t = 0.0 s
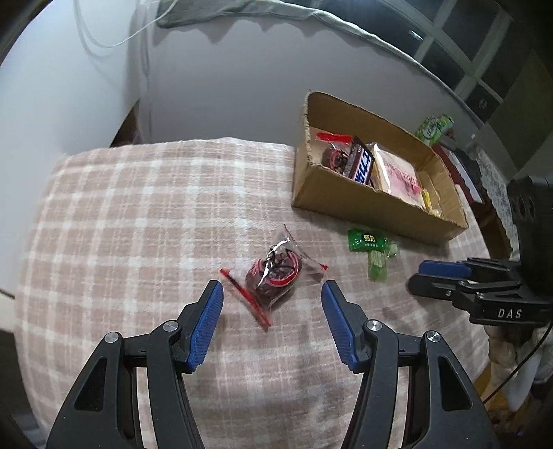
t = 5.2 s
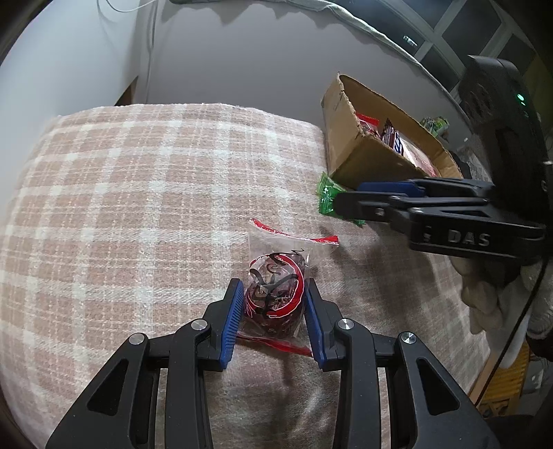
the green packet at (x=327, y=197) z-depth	6.9 inches.
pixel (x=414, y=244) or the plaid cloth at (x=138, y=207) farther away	The plaid cloth at (x=138, y=207).
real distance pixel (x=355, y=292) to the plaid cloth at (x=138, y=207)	6.6 inches.
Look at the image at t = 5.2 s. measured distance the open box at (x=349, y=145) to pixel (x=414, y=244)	4.4 inches.
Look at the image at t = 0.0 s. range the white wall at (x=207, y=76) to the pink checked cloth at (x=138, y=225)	21.2 inches.
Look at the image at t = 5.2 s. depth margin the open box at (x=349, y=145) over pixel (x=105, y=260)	2.5 inches.
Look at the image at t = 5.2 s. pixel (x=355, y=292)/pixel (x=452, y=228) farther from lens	Pixel (x=355, y=292).
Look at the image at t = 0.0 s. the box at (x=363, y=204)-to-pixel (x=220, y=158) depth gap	1.4 inches.
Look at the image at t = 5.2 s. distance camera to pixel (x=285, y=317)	3.7 inches.
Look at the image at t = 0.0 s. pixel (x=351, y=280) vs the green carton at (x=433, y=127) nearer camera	Pixel (x=351, y=280).
